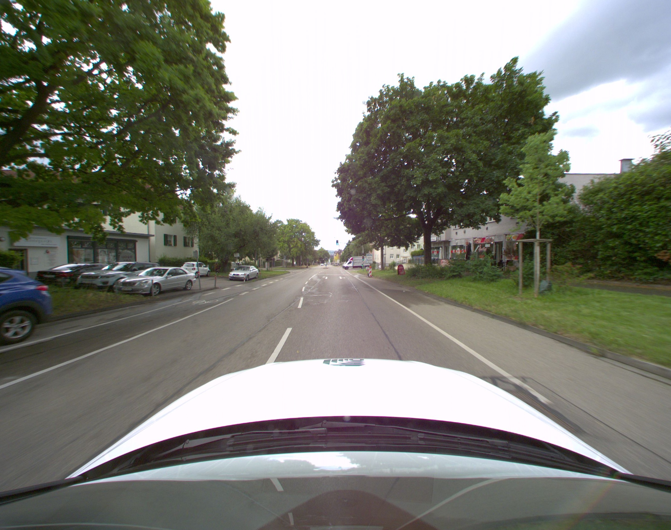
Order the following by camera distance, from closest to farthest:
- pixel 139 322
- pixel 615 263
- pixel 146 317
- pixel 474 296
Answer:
pixel 139 322 < pixel 146 317 < pixel 474 296 < pixel 615 263

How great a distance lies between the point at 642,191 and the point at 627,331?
8.07m

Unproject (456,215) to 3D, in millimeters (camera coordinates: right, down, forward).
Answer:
(6720, -2714, 14491)

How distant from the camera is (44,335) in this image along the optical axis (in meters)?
5.94

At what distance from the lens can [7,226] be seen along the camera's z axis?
8.81 meters

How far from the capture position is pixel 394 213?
23.3 meters

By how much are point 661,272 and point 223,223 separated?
111 feet

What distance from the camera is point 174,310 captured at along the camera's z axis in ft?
30.3

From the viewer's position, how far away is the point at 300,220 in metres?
75.5

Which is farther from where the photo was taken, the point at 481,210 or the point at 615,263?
the point at 481,210

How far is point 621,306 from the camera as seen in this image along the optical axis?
570 cm

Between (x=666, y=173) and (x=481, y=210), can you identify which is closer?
(x=666, y=173)

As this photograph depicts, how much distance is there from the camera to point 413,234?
26392mm

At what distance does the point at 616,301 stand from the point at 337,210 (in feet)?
47.8

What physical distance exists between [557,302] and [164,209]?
16622mm

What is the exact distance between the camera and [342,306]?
9.50 metres

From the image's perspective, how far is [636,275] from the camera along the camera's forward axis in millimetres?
9576

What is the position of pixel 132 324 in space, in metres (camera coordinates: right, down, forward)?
(-5.70, 1.65, 6.88)

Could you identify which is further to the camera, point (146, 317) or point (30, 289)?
point (146, 317)

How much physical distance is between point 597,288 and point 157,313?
14.9 meters

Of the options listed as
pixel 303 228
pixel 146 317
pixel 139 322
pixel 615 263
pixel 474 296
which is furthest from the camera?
pixel 303 228

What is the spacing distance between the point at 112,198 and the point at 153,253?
20149mm

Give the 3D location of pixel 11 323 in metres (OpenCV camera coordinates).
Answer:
(-6.84, 1.23, 5.23)
